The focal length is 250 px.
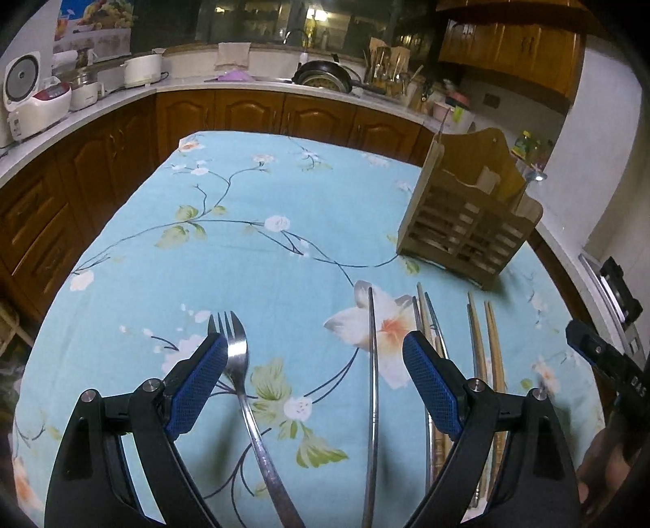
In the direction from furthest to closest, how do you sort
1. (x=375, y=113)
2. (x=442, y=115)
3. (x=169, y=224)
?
(x=442, y=115) → (x=375, y=113) → (x=169, y=224)

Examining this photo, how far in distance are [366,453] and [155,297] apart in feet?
0.681

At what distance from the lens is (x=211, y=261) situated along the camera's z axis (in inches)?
8.95

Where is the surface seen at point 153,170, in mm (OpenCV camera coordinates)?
(-908, -552, 1149)

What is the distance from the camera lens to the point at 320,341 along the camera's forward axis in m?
0.193

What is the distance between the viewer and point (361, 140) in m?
1.161

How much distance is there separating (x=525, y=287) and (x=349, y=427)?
0.369 m

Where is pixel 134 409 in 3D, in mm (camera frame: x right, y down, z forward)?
(-55, 44, 53)

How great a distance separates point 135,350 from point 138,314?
34 millimetres

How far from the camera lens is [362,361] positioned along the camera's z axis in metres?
0.186

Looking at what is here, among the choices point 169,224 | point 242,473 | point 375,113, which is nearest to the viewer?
point 242,473

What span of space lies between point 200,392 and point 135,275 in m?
0.174

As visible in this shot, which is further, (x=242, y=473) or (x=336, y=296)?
(x=336, y=296)

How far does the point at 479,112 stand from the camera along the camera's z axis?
3.952 ft

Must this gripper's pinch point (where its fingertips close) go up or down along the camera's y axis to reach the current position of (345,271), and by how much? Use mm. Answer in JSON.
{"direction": "up", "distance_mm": 30}

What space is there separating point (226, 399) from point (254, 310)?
77 millimetres

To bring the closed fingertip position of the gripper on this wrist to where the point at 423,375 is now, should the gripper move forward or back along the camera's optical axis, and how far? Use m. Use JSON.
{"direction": "back", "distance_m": 0.043}

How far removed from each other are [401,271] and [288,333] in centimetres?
14.9

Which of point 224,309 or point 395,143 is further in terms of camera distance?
point 395,143

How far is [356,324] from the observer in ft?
0.689

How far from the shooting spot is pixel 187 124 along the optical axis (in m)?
1.045

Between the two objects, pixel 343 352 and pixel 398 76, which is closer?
pixel 343 352

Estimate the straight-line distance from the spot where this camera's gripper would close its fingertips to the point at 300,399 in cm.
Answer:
6.4

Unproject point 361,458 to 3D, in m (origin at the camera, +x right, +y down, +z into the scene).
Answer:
(0.034, 0.131, 0.132)

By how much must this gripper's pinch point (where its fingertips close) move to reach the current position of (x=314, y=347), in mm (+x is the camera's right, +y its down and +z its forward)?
(2, 28, 58)

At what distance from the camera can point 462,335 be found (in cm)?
21.9

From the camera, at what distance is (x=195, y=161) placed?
1.215 feet
